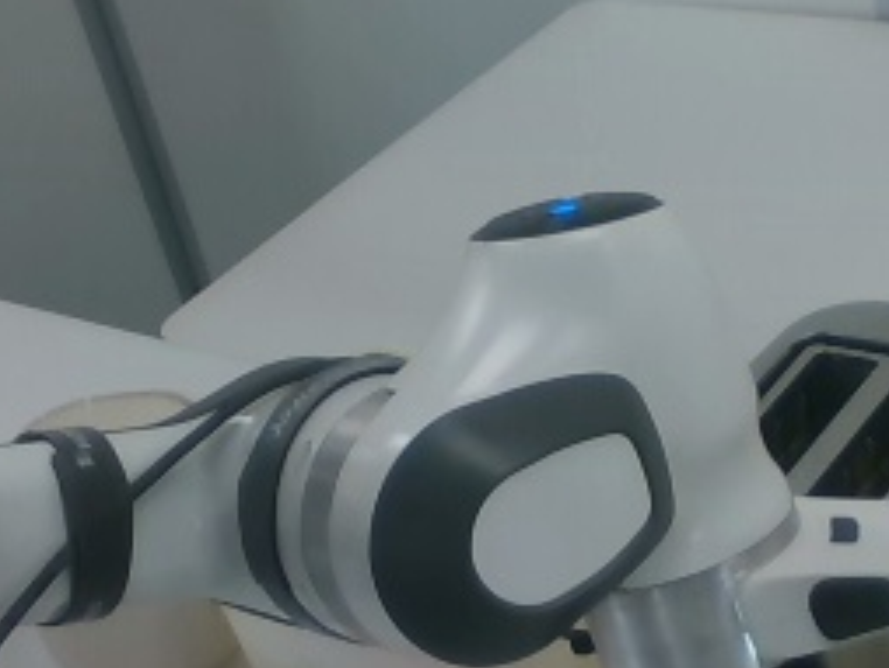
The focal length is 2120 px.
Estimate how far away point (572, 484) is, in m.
0.680
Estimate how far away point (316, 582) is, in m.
0.704
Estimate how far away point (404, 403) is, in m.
0.690
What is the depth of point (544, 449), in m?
0.674
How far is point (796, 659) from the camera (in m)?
0.783
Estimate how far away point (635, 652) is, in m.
0.757
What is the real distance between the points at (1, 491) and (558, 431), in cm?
18.3
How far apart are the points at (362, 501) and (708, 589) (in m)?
0.137
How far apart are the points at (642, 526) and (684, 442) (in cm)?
4.0
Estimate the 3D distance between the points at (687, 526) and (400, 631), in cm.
11.5
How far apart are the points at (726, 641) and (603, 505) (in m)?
0.090
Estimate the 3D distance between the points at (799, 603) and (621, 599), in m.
0.062
